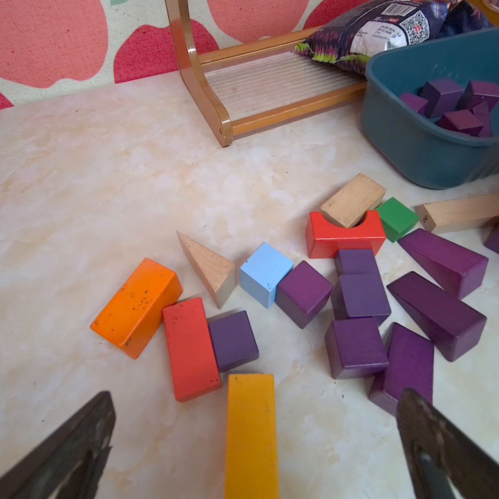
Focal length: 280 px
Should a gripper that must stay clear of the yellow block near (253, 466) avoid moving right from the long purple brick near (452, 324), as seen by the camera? No
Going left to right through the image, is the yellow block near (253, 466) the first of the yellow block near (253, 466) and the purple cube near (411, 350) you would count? Yes
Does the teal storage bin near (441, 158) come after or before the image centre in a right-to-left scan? Before
